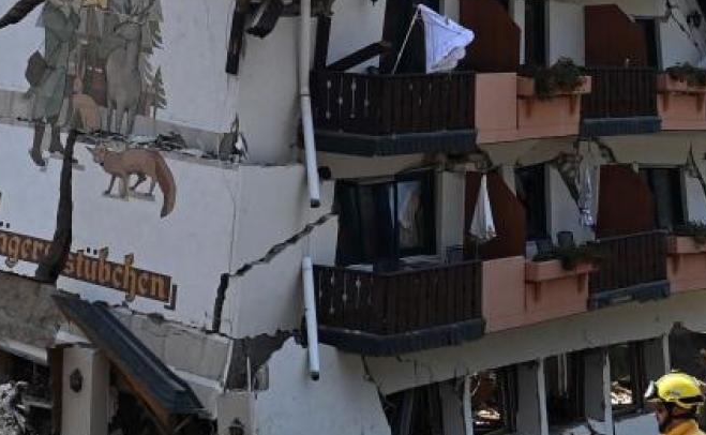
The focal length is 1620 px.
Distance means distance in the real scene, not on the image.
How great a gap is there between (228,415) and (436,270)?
3120mm

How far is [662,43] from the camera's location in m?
26.6

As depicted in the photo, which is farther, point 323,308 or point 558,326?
point 558,326

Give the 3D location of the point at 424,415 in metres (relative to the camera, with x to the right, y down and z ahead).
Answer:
(0.96, 2.65, 21.85)

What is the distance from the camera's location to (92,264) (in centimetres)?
2042

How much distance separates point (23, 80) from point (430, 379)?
6.71 metres

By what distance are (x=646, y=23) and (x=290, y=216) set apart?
9.52m

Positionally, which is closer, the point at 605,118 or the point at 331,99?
the point at 331,99

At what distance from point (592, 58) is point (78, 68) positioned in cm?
822

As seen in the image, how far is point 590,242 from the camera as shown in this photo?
2284 centimetres

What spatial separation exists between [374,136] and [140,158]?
2.95m

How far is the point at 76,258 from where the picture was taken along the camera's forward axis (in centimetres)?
2061

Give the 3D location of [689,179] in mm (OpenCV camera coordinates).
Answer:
(5521, -623, 27143)

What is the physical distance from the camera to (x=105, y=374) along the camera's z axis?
20.0 m

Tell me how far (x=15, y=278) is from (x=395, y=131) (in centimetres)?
577

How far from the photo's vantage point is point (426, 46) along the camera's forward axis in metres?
20.5

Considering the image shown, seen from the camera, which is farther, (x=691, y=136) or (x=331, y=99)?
(x=691, y=136)

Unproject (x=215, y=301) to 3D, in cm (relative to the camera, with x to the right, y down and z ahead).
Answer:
(-160, 99, 1892)

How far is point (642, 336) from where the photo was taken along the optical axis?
2568 centimetres

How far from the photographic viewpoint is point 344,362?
19613mm

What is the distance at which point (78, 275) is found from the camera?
810 inches
